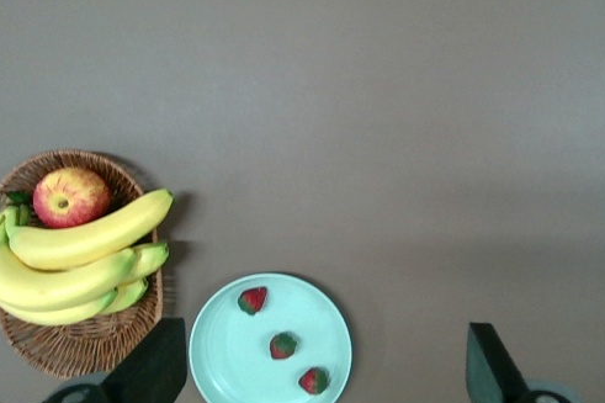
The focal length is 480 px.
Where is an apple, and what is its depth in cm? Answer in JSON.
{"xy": [73, 197], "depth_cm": 52.3}
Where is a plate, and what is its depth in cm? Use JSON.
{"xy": [231, 381], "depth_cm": 60.4}
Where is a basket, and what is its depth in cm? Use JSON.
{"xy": [83, 335], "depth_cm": 59.5}
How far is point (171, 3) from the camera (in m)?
0.582
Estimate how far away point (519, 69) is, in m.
0.587
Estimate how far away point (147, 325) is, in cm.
58.0
